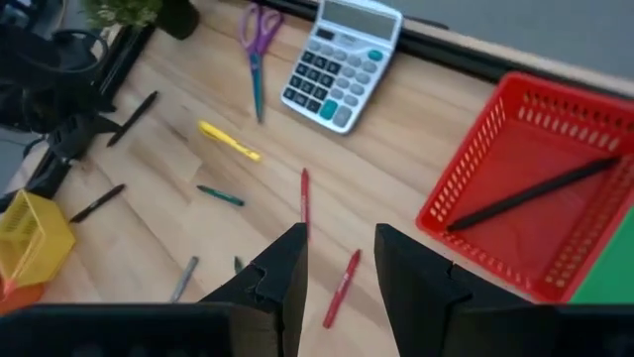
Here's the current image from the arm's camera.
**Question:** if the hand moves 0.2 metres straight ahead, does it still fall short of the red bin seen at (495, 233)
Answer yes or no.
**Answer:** No

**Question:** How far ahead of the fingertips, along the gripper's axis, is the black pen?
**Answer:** 0.161 metres

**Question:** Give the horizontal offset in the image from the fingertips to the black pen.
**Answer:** Right: 0.183 metres

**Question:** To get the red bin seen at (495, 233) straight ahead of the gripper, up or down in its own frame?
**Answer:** Down

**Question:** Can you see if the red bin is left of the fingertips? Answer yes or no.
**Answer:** No

